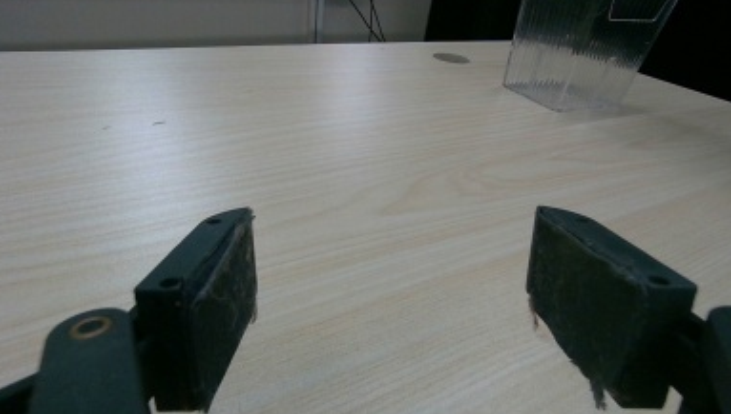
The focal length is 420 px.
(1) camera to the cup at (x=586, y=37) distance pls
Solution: 36.7 centimeters.
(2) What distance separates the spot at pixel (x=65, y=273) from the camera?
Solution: 16.3 centimeters.
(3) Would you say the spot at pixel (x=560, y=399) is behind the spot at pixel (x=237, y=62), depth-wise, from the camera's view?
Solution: No.
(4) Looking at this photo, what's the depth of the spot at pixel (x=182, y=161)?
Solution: 24.4 centimeters.
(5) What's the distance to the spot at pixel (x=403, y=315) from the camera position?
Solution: 17.0 centimeters.
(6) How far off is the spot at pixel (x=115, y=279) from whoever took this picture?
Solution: 16.4 centimeters.
